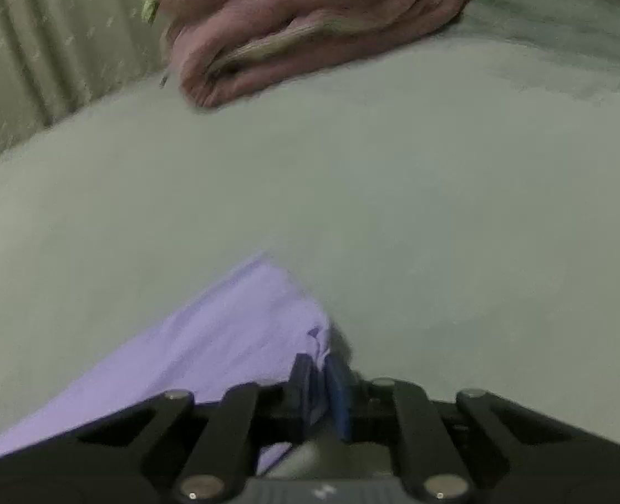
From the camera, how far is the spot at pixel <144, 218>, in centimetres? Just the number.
32.5
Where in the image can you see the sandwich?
No sandwich visible.
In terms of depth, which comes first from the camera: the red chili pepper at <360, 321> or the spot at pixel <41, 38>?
Not in this picture.
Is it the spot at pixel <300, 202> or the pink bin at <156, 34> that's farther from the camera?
Can't see any pink bin.
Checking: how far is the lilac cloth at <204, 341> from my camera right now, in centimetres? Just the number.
17.5
